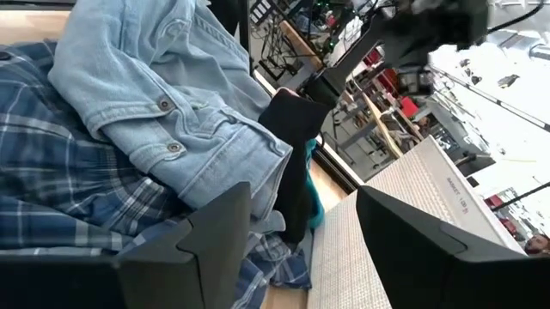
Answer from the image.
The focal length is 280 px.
With the denim shirt at column 159, row 88 held still, would the gripper need to move right to line up with it? True or false?

False.

Does shifting the gripper leftward increase its distance from the plaid shirt at column 84, row 207? True or false?

False.

Picture-wise, does getting the plaid shirt at column 84, row 207 to the denim shirt at column 159, row 88 require moving it down or up?

up

